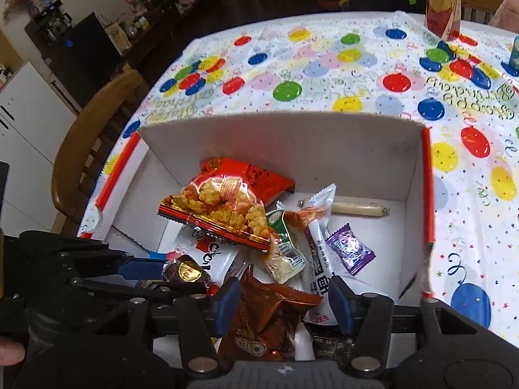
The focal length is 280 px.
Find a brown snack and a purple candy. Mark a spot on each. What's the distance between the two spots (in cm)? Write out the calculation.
Brown snack: at (269, 313), depth ≈ 19.1 cm
Purple candy: at (354, 253), depth ≈ 24.6 cm
Offset in the image plane ≈ 8.2 cm
Depth offset = 24.6 − 19.1 = 5.5 cm
Total distance = √(offset in the image plane² + depth offset²) = √(8.2² + 5.5²) = 9.9 cm
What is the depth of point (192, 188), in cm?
22.4
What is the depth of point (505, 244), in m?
0.22
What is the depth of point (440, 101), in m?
0.32
